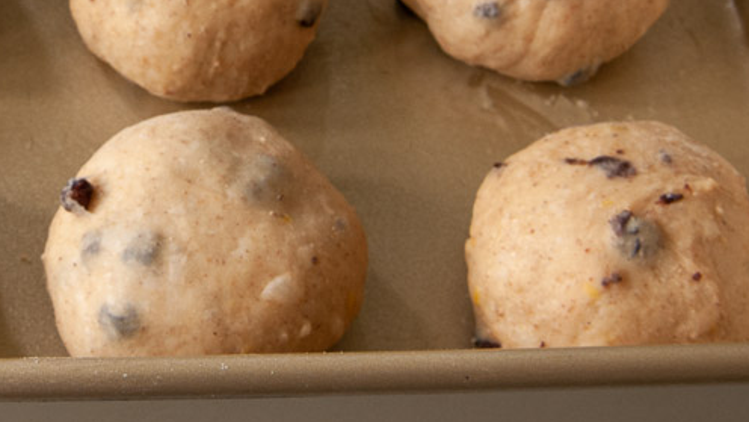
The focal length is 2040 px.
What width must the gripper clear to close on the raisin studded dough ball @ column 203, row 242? 6.1 centimetres
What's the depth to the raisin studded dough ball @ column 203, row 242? 39.1 centimetres
